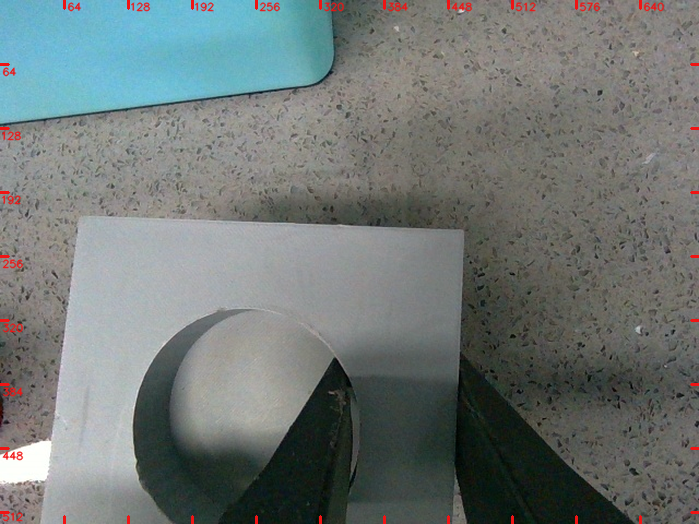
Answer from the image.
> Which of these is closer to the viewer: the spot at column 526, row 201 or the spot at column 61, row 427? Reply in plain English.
Of the spot at column 526, row 201 and the spot at column 61, row 427, the one in front from the camera's view is the spot at column 61, row 427.
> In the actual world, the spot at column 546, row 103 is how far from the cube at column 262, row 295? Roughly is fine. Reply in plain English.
The real-world distance between the spot at column 546, row 103 and the cube at column 262, row 295 is approximately 14 cm.
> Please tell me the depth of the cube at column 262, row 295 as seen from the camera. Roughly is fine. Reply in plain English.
From the lens, the cube at column 262, row 295 is about 9 cm away.
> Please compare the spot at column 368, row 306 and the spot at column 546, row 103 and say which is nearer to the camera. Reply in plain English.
Of the spot at column 368, row 306 and the spot at column 546, row 103, nearest the camera position is the spot at column 368, row 306.
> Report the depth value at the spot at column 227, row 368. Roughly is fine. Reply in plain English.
The spot at column 227, row 368 appears at a camera distance of 10 cm.
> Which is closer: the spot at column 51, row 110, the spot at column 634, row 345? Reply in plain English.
Between the spot at column 51, row 110 and the spot at column 634, row 345, the one that comes first in depth is the spot at column 634, row 345.
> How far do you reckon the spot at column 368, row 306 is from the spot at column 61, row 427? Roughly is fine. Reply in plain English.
A straight line from the spot at column 368, row 306 to the spot at column 61, row 427 would be 7 cm long.
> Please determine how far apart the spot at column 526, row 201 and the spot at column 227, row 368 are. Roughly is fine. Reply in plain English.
A string stretched from the spot at column 526, row 201 to the spot at column 227, row 368 would measure 13 cm.
